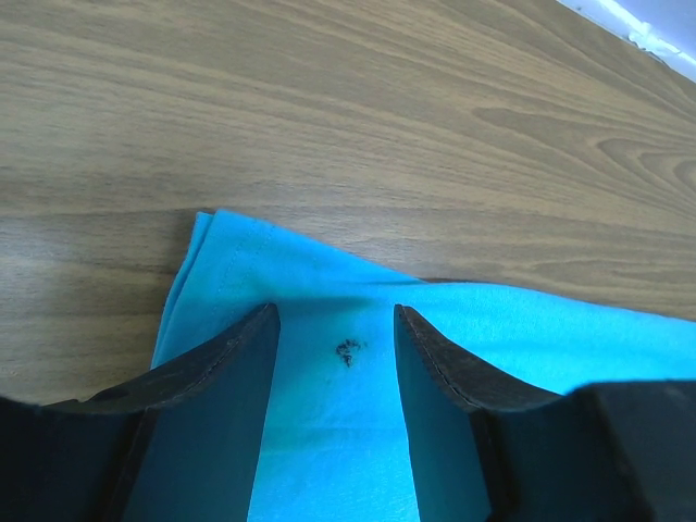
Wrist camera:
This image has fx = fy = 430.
Operator: depth of point (x=240, y=199)
A rough figure will do.
Robot: 0.15 m or so.
Operator: From point (x=471, y=274), how far is point (x=467, y=200)? A rough figure will do.
Robot: It's about 0.03 m.
Operator: Not the pixel distance, the real one: how far is point (x=654, y=30) from point (x=45, y=107)? A rough figure will do.
Robot: Around 0.33 m, point to point.
Operator: Taking depth into account, what's the distance between point (x=85, y=166) and point (x=240, y=199)? A rough figure will do.
Robot: approx 0.05 m
Operator: Need depth of point (x=467, y=200) from the camera. A rough figure will do.
Robot: 0.20 m or so.
Operator: Give me the range from the camera to point (x=45, y=107). A rough figure will do.
Robot: About 0.12 m.
